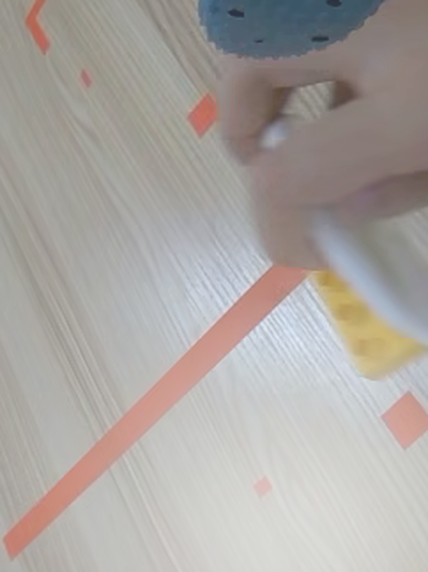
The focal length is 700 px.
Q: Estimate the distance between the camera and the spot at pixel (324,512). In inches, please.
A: Looks like 13.5 inches.
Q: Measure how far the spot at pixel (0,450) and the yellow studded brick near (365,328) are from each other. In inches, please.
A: About 14.1 inches, straight-line.
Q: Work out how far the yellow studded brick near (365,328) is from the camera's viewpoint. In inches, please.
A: Estimated at 10.7 inches.
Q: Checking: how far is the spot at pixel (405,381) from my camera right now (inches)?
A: 12.8 inches, roughly.
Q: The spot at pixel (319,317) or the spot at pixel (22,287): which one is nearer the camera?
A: the spot at pixel (319,317)
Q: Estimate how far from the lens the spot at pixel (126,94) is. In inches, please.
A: I'd say 18.8 inches.
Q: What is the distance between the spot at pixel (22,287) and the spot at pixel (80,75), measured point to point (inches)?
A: 6.2 inches
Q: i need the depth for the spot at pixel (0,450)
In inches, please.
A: Around 20.8 inches.
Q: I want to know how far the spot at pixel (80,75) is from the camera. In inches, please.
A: That's 20.2 inches.
